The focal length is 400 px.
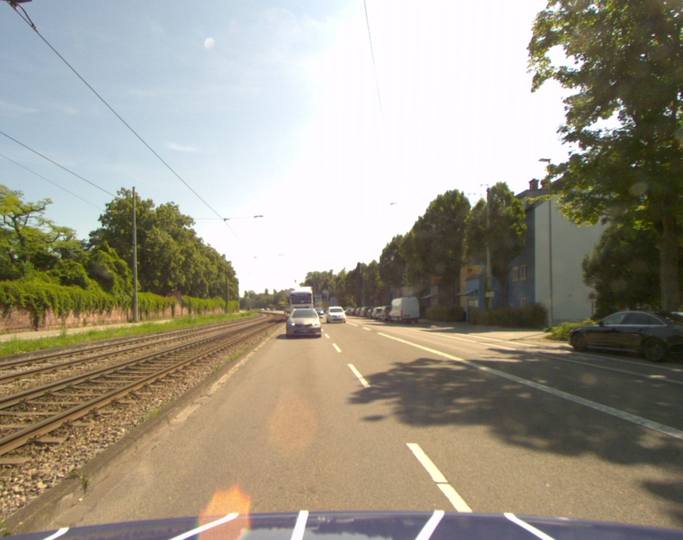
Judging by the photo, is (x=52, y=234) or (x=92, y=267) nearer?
(x=92, y=267)

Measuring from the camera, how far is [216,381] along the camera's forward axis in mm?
8110

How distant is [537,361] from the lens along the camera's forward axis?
12197 millimetres

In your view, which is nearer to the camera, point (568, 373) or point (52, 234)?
point (568, 373)

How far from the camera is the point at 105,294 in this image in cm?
2766

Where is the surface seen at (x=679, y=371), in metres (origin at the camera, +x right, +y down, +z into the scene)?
(8.71, 2.71, 11.11)

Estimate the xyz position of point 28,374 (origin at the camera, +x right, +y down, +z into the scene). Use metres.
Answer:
(-8.13, 2.68, 9.40)

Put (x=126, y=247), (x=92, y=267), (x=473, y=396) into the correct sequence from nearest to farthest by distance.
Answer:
(x=473, y=396)
(x=92, y=267)
(x=126, y=247)

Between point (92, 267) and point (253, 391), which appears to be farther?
point (92, 267)

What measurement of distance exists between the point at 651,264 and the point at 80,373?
2417 cm

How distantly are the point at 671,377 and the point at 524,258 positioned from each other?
2594cm

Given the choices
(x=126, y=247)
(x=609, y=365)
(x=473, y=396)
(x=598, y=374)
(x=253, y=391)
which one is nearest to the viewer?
(x=473, y=396)

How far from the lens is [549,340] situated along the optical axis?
64.9 feet

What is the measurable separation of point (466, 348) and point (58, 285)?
80.1ft

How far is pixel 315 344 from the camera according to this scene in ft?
55.3

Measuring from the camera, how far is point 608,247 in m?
21.9

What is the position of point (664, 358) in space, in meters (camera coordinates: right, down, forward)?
(8.66, 2.47, 11.54)

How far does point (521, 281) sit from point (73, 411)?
34.6 meters

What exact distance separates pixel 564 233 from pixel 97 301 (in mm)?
34933

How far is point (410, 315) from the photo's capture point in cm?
4072

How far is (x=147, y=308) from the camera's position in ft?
117

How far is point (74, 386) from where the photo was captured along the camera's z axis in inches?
293

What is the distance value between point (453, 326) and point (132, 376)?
26.9 m
